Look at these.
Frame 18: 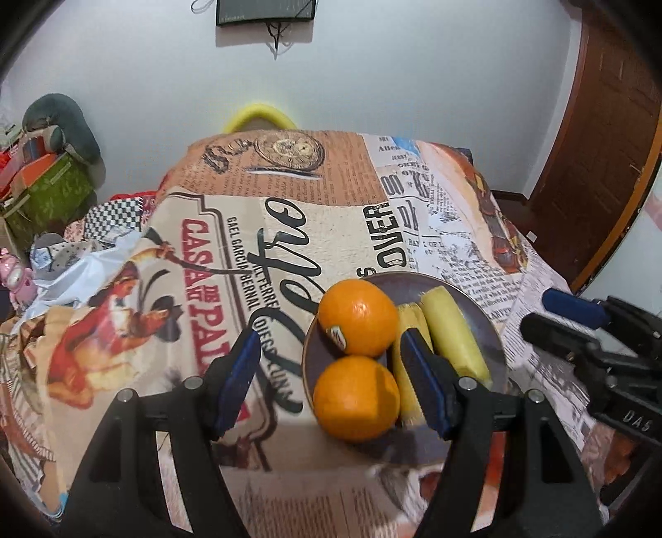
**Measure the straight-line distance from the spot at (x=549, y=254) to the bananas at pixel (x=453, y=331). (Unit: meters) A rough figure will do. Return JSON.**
{"result_m": 1.89}

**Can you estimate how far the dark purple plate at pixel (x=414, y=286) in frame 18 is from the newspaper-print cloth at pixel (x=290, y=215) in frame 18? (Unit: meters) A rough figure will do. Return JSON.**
{"result_m": 0.19}

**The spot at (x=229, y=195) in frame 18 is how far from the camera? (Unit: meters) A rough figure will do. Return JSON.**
{"result_m": 0.33}

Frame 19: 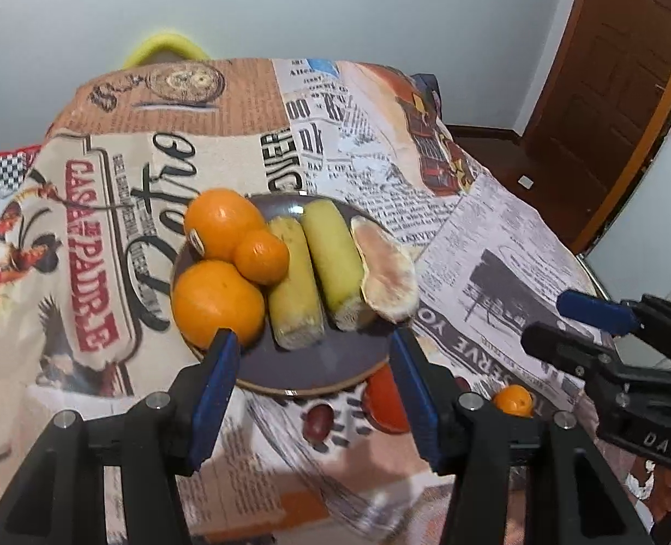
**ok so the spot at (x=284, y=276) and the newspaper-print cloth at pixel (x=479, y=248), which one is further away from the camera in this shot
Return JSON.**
{"result": "newspaper-print cloth at pixel (x=479, y=248)"}

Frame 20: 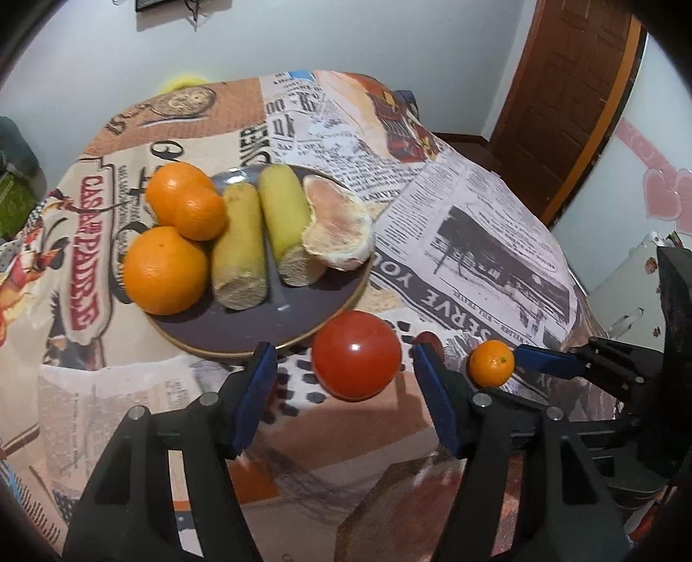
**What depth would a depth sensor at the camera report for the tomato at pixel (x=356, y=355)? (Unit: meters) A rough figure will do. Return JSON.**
{"result_m": 0.13}

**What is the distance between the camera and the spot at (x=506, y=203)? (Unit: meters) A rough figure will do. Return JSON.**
{"result_m": 0.31}

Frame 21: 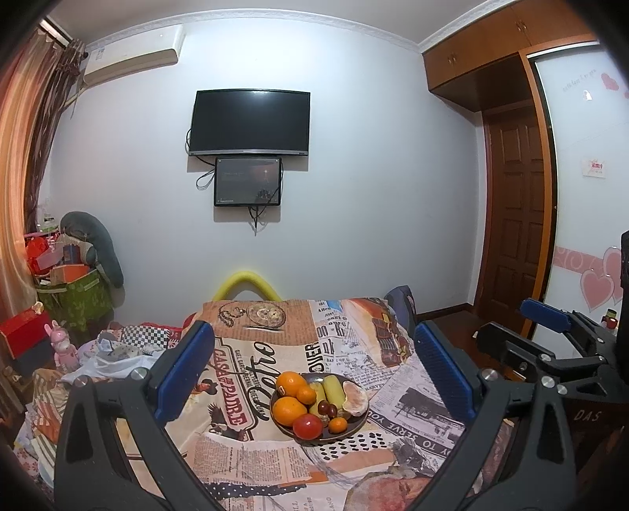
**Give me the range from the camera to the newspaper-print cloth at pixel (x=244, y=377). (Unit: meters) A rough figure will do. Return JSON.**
{"result_m": 0.50}

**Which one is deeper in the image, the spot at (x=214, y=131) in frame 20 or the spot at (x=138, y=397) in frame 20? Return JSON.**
{"result": "spot at (x=214, y=131) in frame 20"}

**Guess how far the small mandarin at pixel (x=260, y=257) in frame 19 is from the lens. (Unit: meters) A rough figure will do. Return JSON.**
{"result_m": 0.21}

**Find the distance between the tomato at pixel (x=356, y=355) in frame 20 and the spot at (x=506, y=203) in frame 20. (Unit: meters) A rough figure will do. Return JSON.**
{"result_m": 0.31}

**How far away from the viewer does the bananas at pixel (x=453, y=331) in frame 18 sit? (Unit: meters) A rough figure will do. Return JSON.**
{"result_m": 0.20}

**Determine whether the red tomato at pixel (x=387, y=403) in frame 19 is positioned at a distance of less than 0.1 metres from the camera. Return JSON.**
{"result": false}

